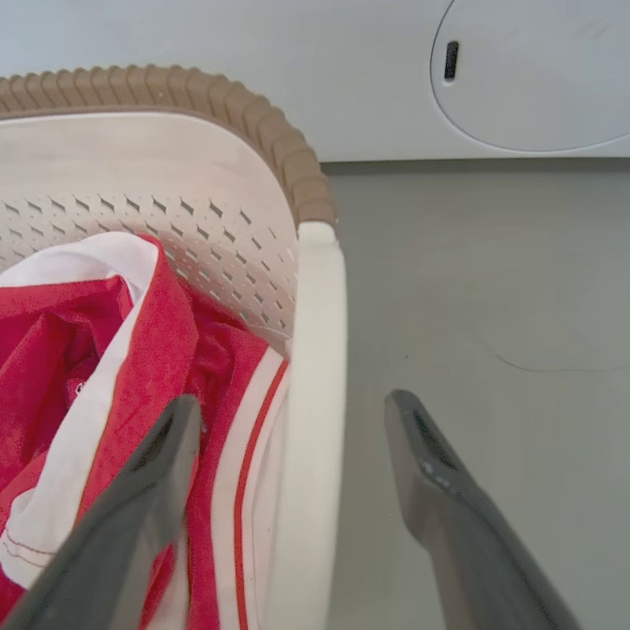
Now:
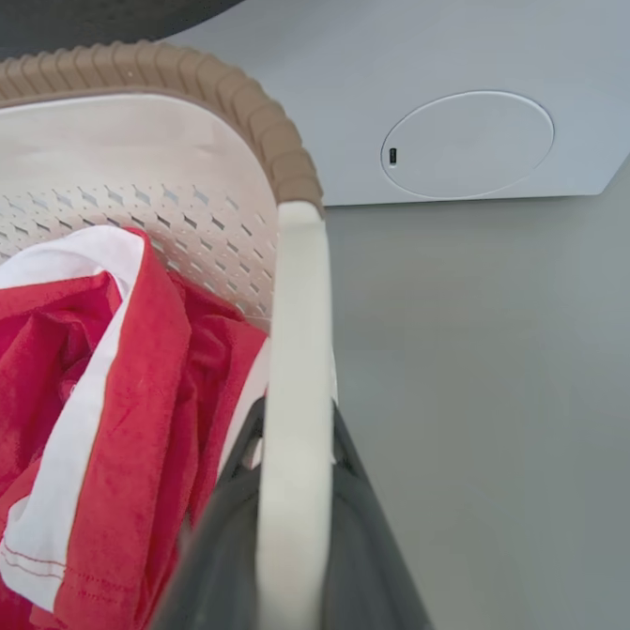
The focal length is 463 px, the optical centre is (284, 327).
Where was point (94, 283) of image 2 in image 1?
[106, 286]
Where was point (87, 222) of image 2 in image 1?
[103, 228]
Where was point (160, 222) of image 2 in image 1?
[173, 232]
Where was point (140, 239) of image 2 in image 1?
[154, 247]
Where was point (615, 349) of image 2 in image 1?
[602, 375]
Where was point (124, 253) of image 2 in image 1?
[138, 260]
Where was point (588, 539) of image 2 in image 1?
[569, 557]
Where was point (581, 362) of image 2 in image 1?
[570, 386]
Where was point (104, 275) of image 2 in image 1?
[116, 279]
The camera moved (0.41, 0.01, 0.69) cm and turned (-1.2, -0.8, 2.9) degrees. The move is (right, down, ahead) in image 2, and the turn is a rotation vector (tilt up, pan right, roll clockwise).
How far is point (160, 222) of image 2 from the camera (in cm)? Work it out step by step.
Same point in image 1: (173, 232)
Lens distortion: small
Corrected for the turn = (173, 232) rotated by (1.2, 0.8, -2.9) degrees = (174, 228)
Parallax in x = 174 − 160 = 14 px
Pixels from centre = 174 − 284 = -110 px
Depth = (focal length × move right − pixels from centre × move ahead) ÷ parallax = (463 × 0.41 − (-110) × 0.69) ÷ 14 = (189.83 − (-75.9)) ÷ 14 = 265.73 ÷ 14 = 19.0 cm
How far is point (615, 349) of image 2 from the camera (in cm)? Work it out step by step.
Same point in image 1: (602, 375)
Lens distortion: small
Corrected for the turn = (602, 375) rotated by (1.2, 0.8, -2.9) degrees = (613, 349)
Parallax in x = 613 − 615 = -2 px, too small to triangulate
Depth ≈ 23.0 cm
